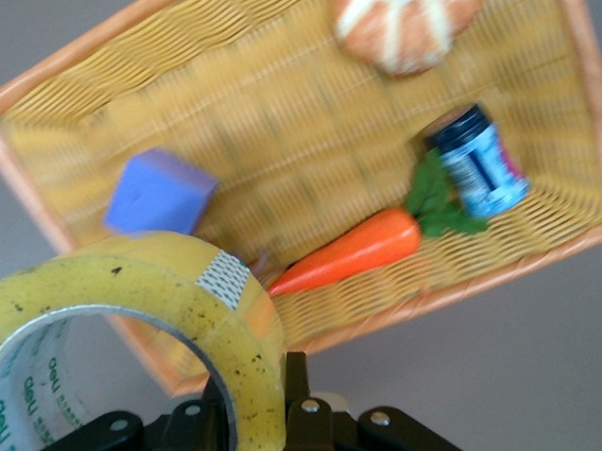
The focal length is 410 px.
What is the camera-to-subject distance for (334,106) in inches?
13.33

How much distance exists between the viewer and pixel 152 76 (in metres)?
0.329

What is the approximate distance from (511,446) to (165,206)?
0.432m

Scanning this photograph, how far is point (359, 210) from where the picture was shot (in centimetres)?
36.7

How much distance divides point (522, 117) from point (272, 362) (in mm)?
300

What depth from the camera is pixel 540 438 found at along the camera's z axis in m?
0.435

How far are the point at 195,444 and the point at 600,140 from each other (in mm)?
315

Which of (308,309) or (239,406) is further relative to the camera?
(308,309)

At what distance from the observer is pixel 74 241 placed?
0.323 metres

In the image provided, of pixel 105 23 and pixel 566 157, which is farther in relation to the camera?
pixel 566 157

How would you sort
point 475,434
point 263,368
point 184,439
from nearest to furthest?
1. point 184,439
2. point 263,368
3. point 475,434

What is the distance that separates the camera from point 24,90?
0.285 metres

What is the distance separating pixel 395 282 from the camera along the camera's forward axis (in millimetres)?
345

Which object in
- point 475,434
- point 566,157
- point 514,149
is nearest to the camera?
point 566,157

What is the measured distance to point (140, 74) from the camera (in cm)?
32.0

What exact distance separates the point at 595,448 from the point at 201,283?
51.0 cm

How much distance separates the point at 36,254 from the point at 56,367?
0.302 m

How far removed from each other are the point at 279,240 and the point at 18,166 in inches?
8.56

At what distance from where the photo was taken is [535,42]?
0.283 meters

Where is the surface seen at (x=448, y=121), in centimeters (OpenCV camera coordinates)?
(11.0, -7.8, 30.8)

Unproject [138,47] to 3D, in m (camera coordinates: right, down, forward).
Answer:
(-0.116, -0.128, 0.288)

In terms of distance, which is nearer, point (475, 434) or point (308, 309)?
point (308, 309)

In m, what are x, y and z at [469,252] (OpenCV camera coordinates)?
(0.136, 0.022, 0.336)
